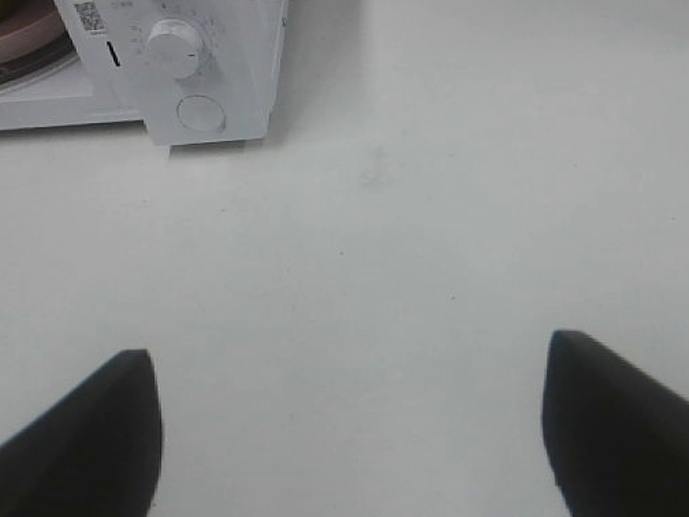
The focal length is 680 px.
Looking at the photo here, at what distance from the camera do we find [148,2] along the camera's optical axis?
43.9 cm

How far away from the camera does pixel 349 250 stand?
0.469 m

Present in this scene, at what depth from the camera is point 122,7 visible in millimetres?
443

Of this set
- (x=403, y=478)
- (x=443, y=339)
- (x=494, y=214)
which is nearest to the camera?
(x=403, y=478)

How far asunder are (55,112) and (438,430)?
36.5cm

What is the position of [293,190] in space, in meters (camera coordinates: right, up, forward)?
(-0.039, 0.051, 0.510)

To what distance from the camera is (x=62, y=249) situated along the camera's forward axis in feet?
1.603

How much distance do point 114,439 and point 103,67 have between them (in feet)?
1.410

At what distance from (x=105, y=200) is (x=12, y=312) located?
0.106m

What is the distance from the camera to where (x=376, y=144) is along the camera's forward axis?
53.6 cm

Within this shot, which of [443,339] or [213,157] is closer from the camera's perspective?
[443,339]

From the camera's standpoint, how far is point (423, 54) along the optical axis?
607 mm

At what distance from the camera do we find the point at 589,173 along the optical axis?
500 mm

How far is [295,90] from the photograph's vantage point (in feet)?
1.921

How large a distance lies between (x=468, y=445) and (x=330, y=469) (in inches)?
2.96

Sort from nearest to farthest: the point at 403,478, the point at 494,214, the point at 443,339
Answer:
the point at 403,478 → the point at 443,339 → the point at 494,214

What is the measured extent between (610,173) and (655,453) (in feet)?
1.445

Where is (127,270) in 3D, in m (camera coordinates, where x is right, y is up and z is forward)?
(-0.149, -0.008, 0.472)

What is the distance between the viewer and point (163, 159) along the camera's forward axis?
54.2 centimetres

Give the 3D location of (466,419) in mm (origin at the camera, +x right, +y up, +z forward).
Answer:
(67, -88, 387)

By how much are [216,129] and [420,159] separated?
0.158 metres

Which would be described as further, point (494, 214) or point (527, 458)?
point (494, 214)
